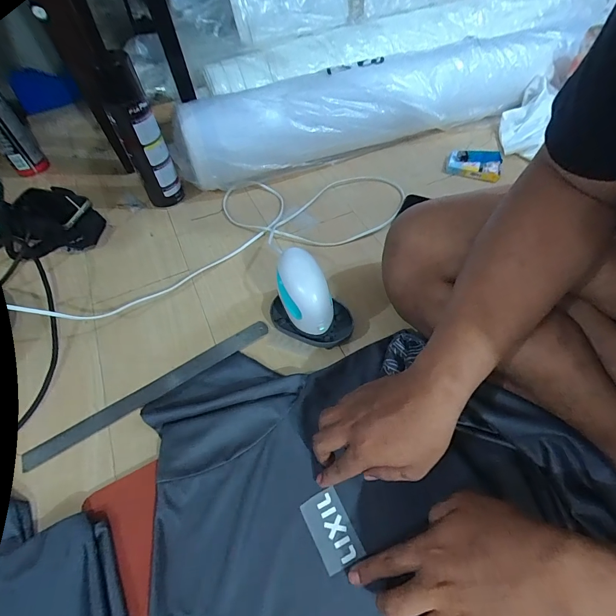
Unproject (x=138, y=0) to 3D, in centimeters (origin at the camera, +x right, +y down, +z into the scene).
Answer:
(-36.4, -66.1, 75.6)

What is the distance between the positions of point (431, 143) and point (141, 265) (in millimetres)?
639

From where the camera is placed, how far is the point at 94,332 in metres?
0.510

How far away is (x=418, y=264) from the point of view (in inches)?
15.40

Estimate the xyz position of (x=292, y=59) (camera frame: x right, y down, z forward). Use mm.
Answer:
(-31, -501, 710)

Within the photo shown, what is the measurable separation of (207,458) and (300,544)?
13.0 centimetres

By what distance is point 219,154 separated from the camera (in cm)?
60.9

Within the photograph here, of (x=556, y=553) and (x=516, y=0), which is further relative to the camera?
(x=516, y=0)

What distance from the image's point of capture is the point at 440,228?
1.306ft

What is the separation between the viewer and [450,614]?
263 mm

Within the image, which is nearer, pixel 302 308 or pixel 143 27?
pixel 302 308

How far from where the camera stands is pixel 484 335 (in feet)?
1.014

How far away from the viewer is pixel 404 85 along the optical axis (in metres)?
0.664

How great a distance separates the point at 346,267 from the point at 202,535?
0.395m

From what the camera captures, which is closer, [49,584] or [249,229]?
[49,584]

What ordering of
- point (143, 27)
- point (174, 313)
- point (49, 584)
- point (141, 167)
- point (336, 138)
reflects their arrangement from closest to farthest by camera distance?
point (49, 584) → point (174, 313) → point (141, 167) → point (336, 138) → point (143, 27)

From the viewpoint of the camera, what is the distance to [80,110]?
876 mm

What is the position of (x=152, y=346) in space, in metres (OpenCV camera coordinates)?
(-0.219, 0.054, 0.496)

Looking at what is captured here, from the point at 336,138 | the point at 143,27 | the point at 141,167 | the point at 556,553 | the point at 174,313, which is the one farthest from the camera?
the point at 143,27

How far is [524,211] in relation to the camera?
0.323 m

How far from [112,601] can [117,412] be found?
19.0 centimetres

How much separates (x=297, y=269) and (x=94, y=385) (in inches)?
12.12

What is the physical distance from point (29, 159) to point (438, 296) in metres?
0.842
